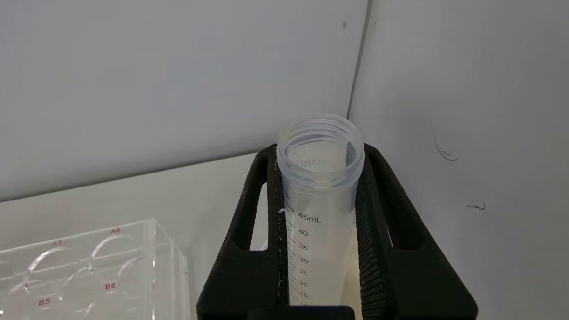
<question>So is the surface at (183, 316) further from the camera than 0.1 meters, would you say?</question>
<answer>Yes</answer>
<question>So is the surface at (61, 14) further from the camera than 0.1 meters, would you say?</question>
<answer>Yes</answer>
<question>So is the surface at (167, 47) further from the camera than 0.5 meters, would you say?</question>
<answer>No</answer>
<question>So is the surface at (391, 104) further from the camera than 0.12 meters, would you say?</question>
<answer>Yes</answer>
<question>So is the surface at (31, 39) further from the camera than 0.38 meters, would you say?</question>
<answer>No</answer>
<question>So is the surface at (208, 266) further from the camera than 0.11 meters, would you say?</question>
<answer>Yes</answer>
